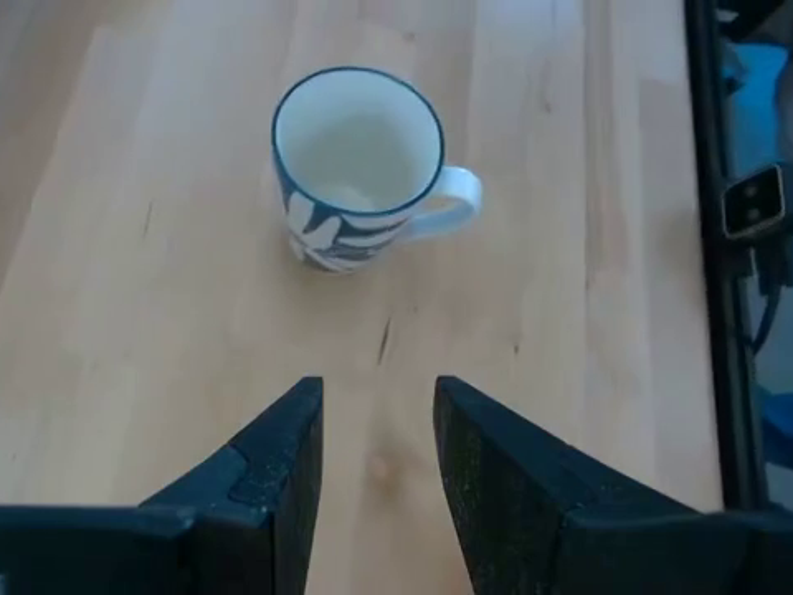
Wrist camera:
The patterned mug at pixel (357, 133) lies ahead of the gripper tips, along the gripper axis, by 22.2 centimeters.
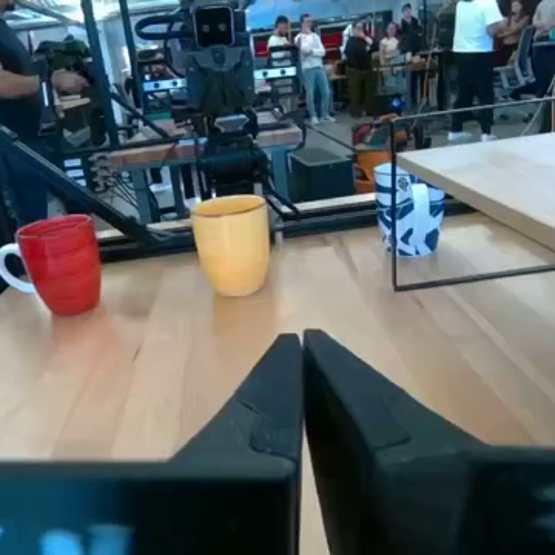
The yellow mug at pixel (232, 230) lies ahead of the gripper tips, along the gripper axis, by 42.4 centimeters.
